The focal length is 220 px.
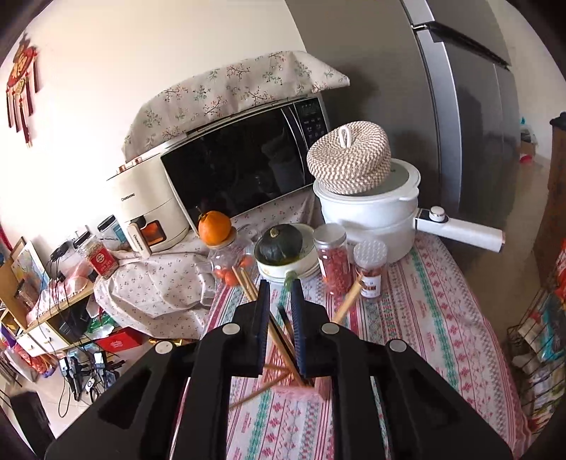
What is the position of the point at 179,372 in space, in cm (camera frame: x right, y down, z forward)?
(-3.7, 5.2, 6.3)

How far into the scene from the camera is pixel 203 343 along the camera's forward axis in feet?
0.225

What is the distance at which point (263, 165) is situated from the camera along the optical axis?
56.5 cm

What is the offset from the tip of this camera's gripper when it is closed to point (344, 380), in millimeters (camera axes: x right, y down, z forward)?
(19, 9, -75)

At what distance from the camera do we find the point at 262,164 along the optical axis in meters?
0.562

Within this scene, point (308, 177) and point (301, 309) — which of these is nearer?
point (301, 309)

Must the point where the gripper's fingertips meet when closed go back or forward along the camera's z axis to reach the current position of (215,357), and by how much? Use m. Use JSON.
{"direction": "back", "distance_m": 0.066}

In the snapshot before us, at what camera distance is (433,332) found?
0.927 ft

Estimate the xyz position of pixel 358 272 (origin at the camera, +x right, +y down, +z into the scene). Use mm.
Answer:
(138, 67, 361)

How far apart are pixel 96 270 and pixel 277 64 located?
34.64 inches

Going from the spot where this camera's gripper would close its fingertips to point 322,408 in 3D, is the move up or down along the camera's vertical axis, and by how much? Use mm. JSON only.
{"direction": "down", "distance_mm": 235}

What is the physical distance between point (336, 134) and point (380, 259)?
0.274m

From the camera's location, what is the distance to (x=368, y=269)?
0.344 metres

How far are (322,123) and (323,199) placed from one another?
0.274 m

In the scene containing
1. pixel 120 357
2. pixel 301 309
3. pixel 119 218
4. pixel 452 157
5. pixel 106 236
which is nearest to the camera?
pixel 301 309

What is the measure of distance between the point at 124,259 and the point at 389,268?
0.825m

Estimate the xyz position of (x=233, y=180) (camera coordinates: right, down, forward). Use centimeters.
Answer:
(-12.1, -14.2, 56.0)

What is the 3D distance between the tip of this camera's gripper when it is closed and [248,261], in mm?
470

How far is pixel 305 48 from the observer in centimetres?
66.2

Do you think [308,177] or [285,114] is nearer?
[285,114]

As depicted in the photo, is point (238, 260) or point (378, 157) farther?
point (238, 260)

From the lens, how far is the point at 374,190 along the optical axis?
37.3cm

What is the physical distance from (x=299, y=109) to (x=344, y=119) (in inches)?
12.06

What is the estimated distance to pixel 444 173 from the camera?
41.8 cm

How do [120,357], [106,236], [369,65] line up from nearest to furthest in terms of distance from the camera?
[369,65] < [106,236] < [120,357]

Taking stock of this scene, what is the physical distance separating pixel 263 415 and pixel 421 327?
0.312 meters

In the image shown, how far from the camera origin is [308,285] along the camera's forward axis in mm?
485
